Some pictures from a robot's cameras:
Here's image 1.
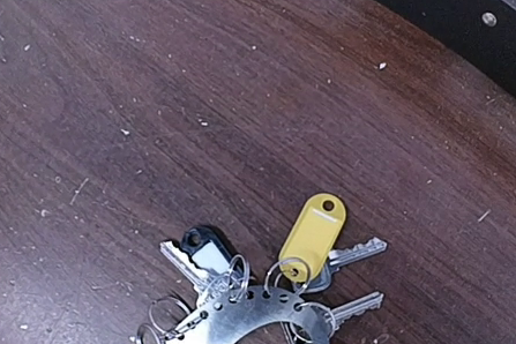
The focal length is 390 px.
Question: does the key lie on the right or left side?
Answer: right

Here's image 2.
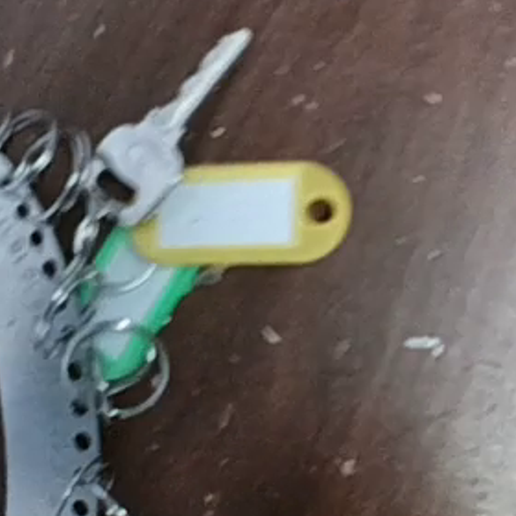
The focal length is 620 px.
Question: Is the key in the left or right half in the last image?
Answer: left

